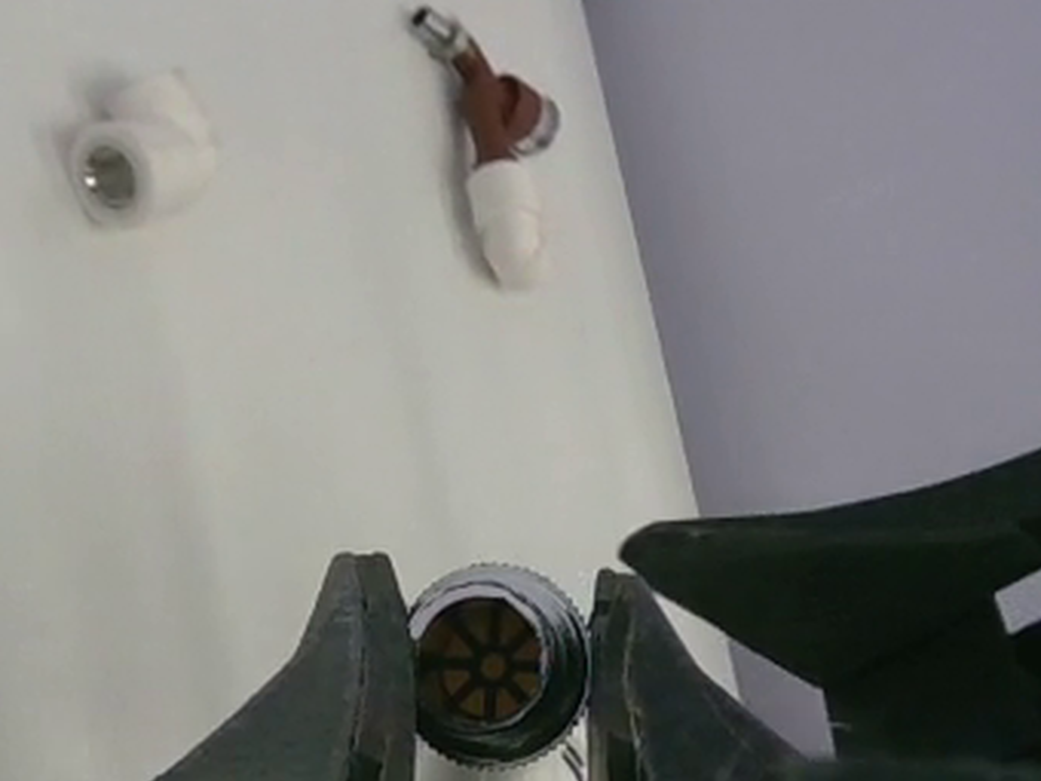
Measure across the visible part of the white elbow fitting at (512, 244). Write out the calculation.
Physical size ≈ 6.7 cm
Opposite edges: (496, 165), (521, 288)
Apparent size = √((521 - 496)² + (288 - 165)²) = 126 px
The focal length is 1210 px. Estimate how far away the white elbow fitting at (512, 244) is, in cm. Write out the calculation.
Depth = focal length × physical size / apparent size = 1210 × 6.7 / 126 = 64.3 cm
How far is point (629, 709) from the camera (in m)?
0.100
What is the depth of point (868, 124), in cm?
85.9
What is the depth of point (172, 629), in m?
0.416
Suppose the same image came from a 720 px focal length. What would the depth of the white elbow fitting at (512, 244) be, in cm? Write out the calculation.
Depth = focal length × physical size / apparent size = 720 × 6.7 / 126 = 38.3 cm
